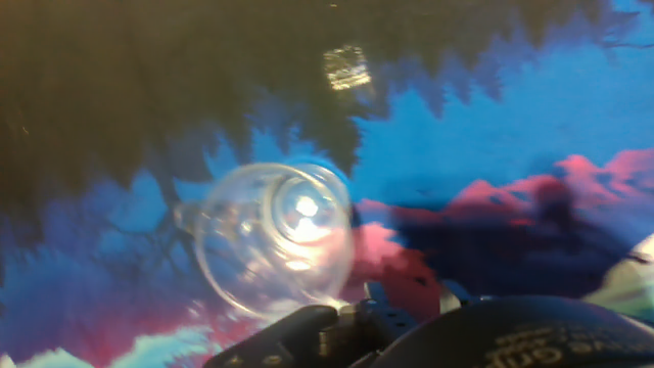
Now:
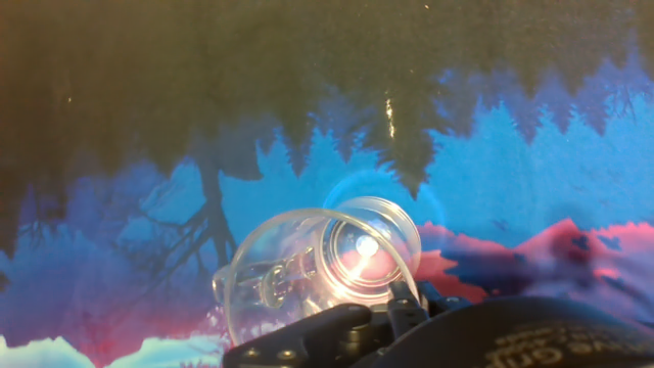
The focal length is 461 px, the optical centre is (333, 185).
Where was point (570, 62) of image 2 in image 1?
[465, 42]
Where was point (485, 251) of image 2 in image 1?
[415, 216]
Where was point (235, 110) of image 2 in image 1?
[179, 123]
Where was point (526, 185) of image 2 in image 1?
[441, 154]
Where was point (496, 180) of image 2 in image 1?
[415, 154]
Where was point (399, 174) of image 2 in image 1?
[333, 160]
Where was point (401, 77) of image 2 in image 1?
[321, 74]
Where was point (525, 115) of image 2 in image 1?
[433, 93]
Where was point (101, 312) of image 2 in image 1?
[92, 318]
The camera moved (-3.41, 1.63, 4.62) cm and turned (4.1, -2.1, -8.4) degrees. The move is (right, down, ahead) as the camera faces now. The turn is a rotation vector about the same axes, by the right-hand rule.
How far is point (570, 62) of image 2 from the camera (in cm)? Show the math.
In image 1: (465, 42)
Lens distortion: small
With the camera's turn undone = (465, 42) rotated by (-4.1, 2.1, 8.4) degrees = (498, 98)
Shift in x = 498 - 570 = -72 px
Pixels from centre = 498 - 333 = 165 px
Depth = (focal length * move right - pixels from centre * move ahead) / shift = (461 * (-3.41) - 165 * 4.62) / (-72) = (-1572.01 - 762.3) / (-72) = -2334.31 / (-72) = 32.4 cm
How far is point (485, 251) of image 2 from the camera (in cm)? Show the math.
In image 1: (415, 216)
Lens distortion: small
With the camera's turn undone = (415, 216) rotated by (-4.1, 2.1, 8.4) degrees = (425, 263)
Shift in x = 425 - 485 = -60 px
Pixels from centre = 425 - 333 = 92 px
Depth = (focal length * move right - pixels from centre * move ahead) / shift = (461 * (-3.41) - 92 * 4.62) / (-60) = (-1572.01 - 425.04) / (-60) = -1997.05 / (-60) = 33.3 cm
